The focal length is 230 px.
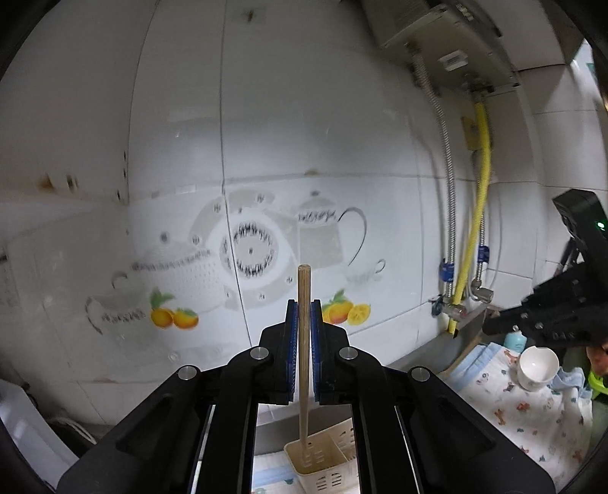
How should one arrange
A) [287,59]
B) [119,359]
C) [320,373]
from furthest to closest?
[287,59] → [119,359] → [320,373]

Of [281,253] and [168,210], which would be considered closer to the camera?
[168,210]

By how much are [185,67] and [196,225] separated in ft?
0.729

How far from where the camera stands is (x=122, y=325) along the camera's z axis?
0.738ft

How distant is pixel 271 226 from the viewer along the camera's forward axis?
290 mm

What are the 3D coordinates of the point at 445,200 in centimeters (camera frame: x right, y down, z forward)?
(28.7, -9.4, 41.7)

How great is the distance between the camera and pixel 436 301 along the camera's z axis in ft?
1.417

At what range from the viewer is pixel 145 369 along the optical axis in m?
0.240

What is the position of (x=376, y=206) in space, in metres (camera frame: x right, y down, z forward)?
(0.109, -0.061, 0.348)

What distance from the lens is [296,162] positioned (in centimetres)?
29.2

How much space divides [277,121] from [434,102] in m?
0.262

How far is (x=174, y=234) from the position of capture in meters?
0.245

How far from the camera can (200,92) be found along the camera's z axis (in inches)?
9.09

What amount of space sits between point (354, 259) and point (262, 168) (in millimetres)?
183

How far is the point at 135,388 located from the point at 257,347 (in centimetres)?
33.5

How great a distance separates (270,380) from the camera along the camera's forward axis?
2.71 inches

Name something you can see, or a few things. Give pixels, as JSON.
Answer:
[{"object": "cream utensil holder", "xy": [323, 461]}]

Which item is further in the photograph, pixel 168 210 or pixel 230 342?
pixel 230 342
